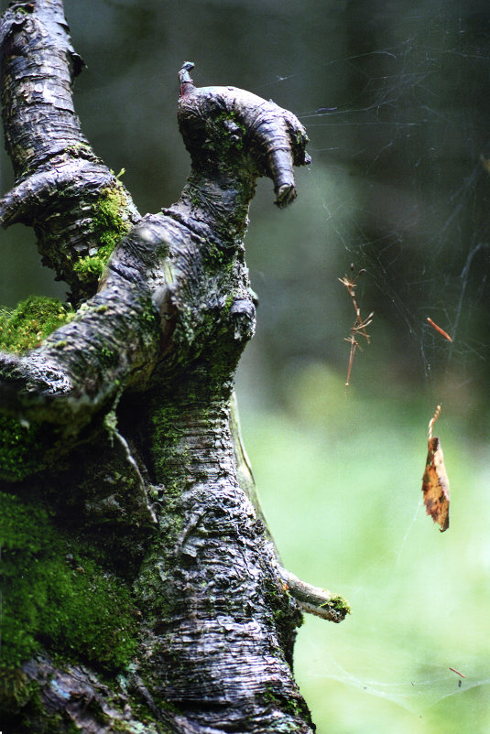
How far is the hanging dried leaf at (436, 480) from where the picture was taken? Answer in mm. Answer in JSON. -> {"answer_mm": 321}
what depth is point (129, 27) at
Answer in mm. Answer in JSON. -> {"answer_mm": 360}
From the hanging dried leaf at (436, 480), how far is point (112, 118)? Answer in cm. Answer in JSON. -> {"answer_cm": 23}
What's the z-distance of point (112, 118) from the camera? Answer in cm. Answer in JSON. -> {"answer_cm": 38}
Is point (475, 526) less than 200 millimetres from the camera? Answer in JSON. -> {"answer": false}
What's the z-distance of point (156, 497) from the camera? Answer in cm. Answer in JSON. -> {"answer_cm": 27}
